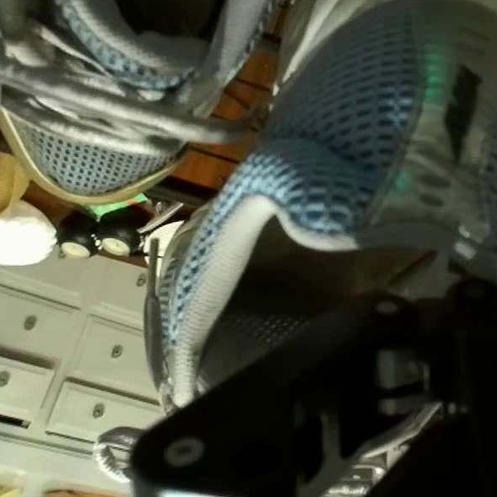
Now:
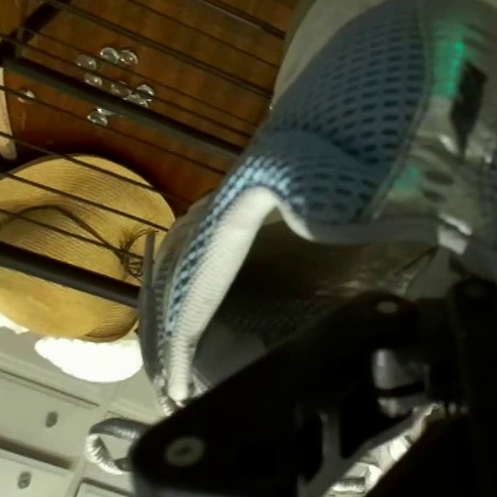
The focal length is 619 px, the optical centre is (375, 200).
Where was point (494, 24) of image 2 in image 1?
moved
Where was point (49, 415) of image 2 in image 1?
[27, 319]
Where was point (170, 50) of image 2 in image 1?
out of view
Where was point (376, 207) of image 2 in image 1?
moved
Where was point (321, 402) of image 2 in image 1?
on the gripper
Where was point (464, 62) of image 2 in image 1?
moved
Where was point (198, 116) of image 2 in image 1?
out of view
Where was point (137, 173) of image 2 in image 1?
out of view
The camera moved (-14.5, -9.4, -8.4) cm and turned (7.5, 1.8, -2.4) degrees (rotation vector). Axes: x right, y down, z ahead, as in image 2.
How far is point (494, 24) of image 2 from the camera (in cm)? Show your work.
In image 1: it moved, so can't triangulate
Depth ~ 16.0 cm
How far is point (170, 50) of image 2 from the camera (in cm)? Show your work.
In image 1: out of view, so can't triangulate
Depth ~ 62.2 cm
